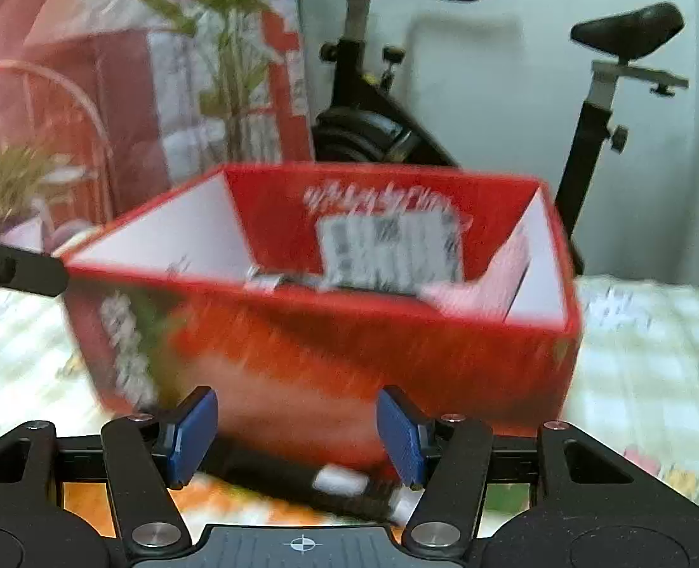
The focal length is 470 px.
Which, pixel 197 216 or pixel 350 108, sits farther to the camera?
pixel 350 108

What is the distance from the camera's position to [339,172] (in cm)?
41.5

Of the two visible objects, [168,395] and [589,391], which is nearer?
[168,395]

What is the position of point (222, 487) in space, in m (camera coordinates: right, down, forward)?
(-0.067, 0.111, 0.235)

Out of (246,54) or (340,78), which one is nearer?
(246,54)

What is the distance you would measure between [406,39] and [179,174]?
0.82 metres

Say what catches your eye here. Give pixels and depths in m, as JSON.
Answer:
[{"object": "tall green plant", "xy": [216, 0], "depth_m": 0.774}]

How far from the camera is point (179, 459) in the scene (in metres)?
0.09

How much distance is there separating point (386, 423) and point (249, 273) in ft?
1.23

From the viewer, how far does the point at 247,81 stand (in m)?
0.89

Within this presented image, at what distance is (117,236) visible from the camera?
1.053 ft

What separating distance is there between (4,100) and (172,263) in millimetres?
443

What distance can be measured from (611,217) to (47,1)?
132.4cm

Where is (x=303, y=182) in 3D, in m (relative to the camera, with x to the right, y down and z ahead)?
(-0.041, -0.094, 0.429)

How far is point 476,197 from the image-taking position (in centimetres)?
38.6

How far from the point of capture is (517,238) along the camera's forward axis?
0.37 metres

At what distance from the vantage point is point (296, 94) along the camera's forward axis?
1019 mm

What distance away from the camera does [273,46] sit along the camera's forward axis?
923 mm
